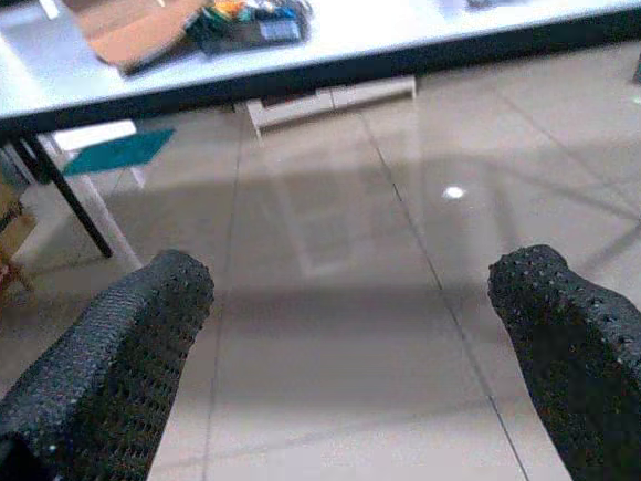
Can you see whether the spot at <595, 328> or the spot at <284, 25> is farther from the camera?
the spot at <284, 25>
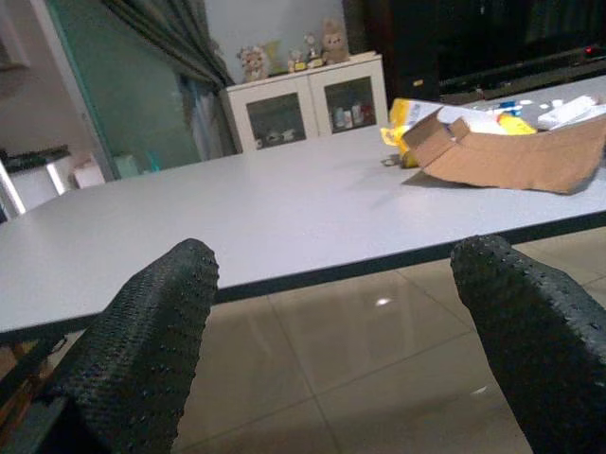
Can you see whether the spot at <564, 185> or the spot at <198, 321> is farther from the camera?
the spot at <564, 185>
